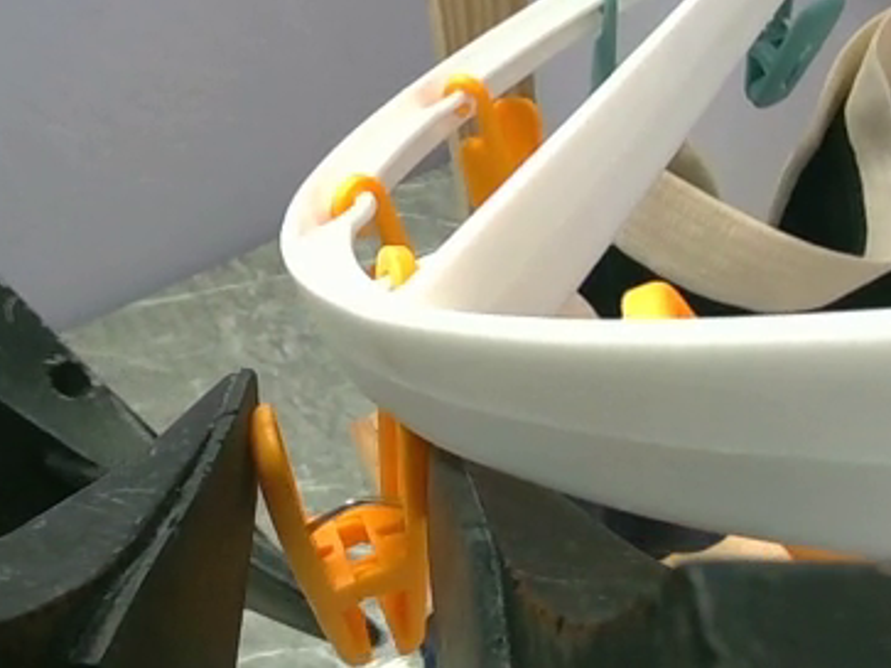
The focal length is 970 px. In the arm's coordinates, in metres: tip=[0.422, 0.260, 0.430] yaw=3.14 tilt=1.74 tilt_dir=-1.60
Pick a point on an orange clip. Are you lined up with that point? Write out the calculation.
Orange clip: pixel (369, 566)
Going straight down, the gripper lands at: (340, 399)
Offset right in the image ≈ 0.002 m
Offset up in the image ≈ -0.019 m
Image right, in the arm's axes = (cos(yaw), sin(yaw)) = (cos(3.14), sin(3.14)) = (-1.000, 0.002)
Image up, in the arm's axes = (-sin(yaw), cos(yaw)) = (-0.002, -1.000)
Move = offset right * image right + offset up * image up = 0.002 * (-1.000, 0.002) + (-0.019) * (-0.002, -1.000) = (-0.002, 0.019) m
New position = tip + move = (0.422, 0.260) + (-0.002, 0.019) = (0.420, 0.279) m
Length of the move = sqrt((-0.002)^2 + 0.019^2) = 0.019 m
Lined up (within 0.02 m)? 0.019 < 0.02, so yes
